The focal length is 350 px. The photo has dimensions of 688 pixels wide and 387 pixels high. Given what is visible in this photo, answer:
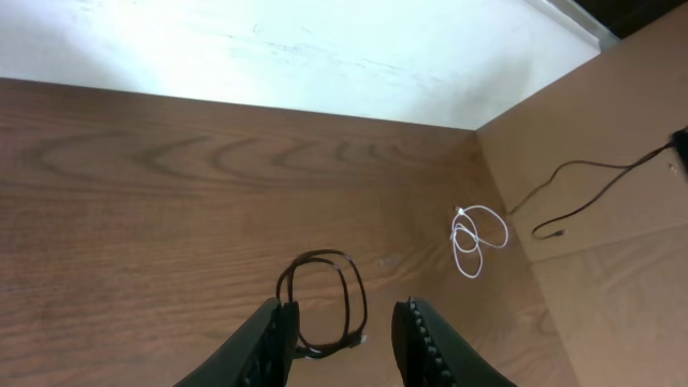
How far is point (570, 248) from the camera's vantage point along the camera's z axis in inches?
34.39

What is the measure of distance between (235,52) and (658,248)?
919 millimetres

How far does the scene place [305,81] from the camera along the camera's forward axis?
582mm

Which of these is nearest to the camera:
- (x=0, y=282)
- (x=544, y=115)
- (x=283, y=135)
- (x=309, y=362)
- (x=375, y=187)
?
(x=0, y=282)

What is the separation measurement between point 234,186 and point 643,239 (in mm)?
863

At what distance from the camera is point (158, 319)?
404mm

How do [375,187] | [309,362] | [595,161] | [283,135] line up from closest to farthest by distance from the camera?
[309,362], [283,135], [375,187], [595,161]

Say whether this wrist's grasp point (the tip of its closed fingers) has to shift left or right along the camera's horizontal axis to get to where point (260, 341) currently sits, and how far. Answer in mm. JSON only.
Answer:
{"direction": "left", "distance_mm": 16}

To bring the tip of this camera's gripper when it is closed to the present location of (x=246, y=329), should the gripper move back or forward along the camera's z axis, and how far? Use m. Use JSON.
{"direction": "back", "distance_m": 0.021}

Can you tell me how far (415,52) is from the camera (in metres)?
0.593

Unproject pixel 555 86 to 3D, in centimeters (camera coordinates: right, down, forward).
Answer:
(52.7, -27.1, 87.5)

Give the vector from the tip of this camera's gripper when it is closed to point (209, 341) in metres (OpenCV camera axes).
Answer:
(-0.168, 0.148, 0.331)

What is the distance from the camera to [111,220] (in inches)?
16.32

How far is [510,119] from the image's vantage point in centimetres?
96.9

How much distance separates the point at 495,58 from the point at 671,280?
0.598 m

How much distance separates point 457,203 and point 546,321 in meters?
0.390

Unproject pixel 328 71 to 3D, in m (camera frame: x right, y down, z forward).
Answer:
(-0.030, -0.201, 0.575)

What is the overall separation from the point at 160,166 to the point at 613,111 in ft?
3.038

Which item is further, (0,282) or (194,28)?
(194,28)

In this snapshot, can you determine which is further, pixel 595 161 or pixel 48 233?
pixel 595 161

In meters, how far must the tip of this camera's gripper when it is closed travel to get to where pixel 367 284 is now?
0.521

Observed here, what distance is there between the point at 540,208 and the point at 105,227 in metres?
0.947

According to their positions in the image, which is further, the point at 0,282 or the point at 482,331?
the point at 482,331

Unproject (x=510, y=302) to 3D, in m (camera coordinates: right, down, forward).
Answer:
(0.388, 0.258, 0.825)

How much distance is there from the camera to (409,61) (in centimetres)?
61.6

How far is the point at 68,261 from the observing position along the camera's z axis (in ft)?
1.234

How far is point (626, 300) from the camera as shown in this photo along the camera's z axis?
79.2 cm
